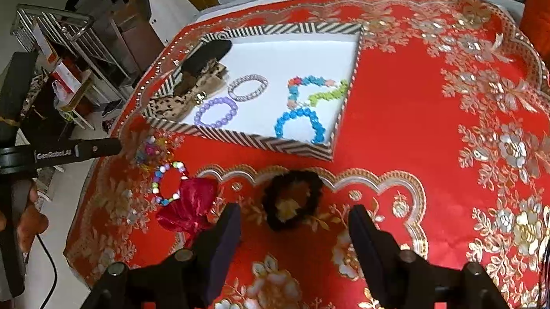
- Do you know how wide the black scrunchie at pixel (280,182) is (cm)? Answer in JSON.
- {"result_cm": 6.5}
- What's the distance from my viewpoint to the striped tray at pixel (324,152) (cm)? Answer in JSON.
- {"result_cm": 24.6}
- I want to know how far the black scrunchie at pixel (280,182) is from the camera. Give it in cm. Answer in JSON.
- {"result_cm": 26.1}
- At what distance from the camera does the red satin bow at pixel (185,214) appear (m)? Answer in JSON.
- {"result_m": 0.248}
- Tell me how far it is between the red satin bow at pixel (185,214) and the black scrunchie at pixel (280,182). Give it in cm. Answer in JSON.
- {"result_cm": 11.7}
